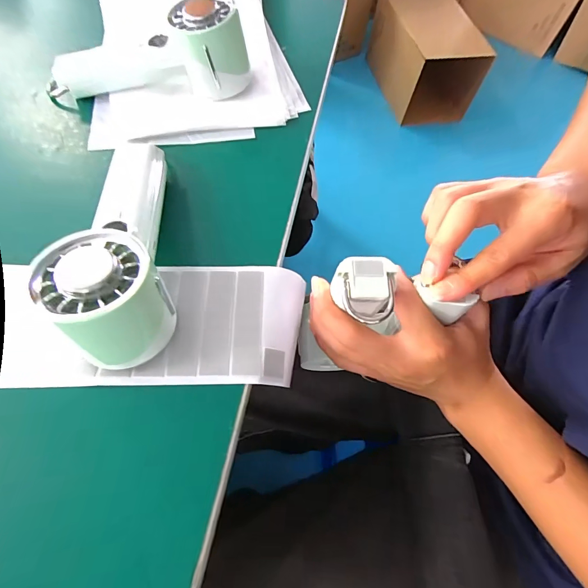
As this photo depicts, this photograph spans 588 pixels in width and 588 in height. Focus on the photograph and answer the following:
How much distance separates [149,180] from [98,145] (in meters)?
0.087

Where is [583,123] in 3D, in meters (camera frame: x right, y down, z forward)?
(0.232, -0.137, 0.277)

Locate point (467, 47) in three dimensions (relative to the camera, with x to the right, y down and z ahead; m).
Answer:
(0.624, -0.885, 1.245)

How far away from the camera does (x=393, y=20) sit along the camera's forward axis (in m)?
1.244

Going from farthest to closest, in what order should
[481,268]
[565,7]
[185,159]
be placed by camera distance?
1. [565,7]
2. [185,159]
3. [481,268]

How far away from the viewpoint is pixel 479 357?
0.863ft

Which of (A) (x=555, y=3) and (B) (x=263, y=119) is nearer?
(B) (x=263, y=119)

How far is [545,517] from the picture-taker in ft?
0.818

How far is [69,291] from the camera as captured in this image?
17.5cm

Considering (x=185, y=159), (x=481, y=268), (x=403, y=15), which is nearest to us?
(x=481, y=268)

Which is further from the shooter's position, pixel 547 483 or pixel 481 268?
pixel 547 483

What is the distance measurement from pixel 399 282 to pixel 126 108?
0.301 meters

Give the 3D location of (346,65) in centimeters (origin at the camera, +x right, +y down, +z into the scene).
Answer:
(24.9, -107.5, 163.6)

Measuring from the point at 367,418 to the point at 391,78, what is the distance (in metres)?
1.454

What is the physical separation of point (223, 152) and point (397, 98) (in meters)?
1.353

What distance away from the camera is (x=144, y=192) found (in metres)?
0.268

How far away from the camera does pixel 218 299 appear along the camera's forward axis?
11.40 inches

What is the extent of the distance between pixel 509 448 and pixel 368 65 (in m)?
1.895

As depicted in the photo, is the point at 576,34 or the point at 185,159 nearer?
the point at 185,159

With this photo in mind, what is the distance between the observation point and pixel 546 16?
5.175 feet

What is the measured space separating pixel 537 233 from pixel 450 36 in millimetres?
1448

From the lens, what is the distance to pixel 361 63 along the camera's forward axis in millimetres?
1670

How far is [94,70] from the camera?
325mm
